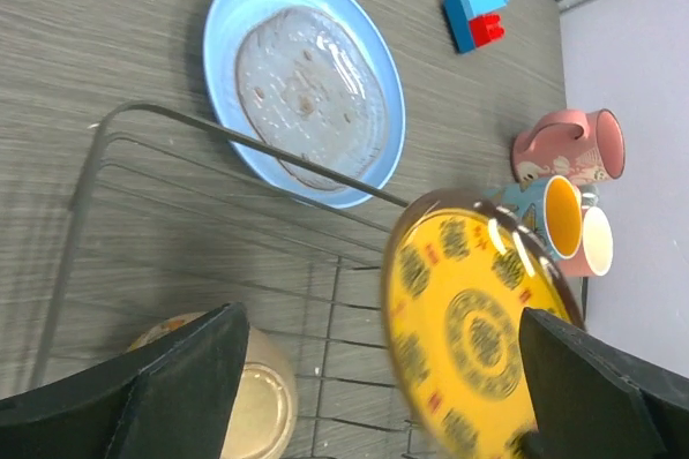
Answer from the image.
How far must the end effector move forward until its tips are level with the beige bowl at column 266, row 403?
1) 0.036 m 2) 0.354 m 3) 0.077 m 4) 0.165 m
1
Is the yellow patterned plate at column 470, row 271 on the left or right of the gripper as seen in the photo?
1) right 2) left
1
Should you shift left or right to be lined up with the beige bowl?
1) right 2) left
2
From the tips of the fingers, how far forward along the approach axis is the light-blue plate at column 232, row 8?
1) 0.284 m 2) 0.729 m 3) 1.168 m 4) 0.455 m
1
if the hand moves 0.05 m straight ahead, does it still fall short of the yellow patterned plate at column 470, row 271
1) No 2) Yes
2
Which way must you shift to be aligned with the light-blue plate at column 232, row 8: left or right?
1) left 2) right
1
